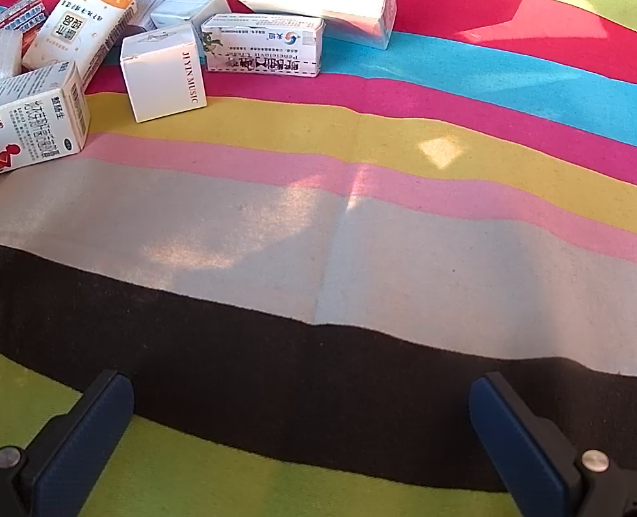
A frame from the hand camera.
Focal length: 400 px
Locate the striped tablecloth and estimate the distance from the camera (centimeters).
column 424, row 243, 16 centimetres
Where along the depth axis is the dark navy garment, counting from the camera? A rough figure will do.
This photo doesn't show any dark navy garment.
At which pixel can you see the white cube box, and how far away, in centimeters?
column 163, row 73, 19 centimetres
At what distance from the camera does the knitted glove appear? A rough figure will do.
I can't answer that: there isn't a knitted glove in the photo.
